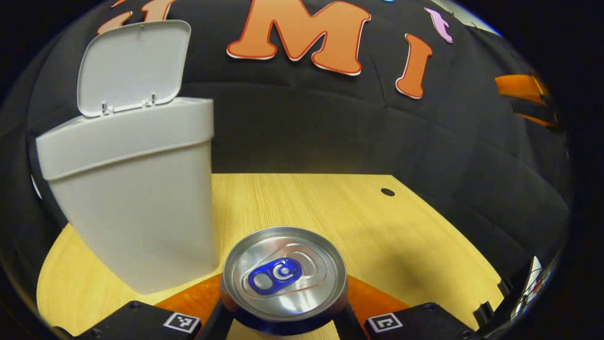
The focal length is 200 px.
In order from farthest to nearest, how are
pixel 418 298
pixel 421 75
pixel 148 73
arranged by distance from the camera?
pixel 421 75, pixel 418 298, pixel 148 73

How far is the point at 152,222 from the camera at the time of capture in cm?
17.3

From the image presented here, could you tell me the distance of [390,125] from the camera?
2.271 ft

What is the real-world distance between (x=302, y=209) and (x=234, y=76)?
444 millimetres

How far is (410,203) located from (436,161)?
462 mm

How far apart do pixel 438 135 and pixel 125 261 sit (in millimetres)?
1186

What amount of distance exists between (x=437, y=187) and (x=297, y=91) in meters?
1.014

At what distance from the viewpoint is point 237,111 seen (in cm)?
50.6

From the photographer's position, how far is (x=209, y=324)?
56mm

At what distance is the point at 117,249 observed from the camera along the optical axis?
140mm

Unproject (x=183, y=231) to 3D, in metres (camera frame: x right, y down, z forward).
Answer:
(-0.156, 0.088, 0.213)

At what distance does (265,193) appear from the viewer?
22.22 inches

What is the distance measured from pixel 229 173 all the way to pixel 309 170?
0.921 feet

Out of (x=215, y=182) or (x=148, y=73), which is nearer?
(x=148, y=73)

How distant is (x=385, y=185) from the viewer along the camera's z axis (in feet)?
2.441

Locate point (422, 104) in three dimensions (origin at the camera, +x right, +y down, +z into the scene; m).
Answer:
(0.506, -0.325, 0.669)

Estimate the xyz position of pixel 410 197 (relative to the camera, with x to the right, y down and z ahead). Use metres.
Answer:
(0.431, 0.108, 0.688)

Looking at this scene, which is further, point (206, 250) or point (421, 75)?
point (421, 75)

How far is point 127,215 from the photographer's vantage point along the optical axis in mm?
145

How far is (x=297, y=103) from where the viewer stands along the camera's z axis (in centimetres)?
54.6

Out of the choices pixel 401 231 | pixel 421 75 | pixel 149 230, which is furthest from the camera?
pixel 421 75

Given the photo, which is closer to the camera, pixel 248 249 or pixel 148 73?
pixel 248 249

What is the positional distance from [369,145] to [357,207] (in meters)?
0.299
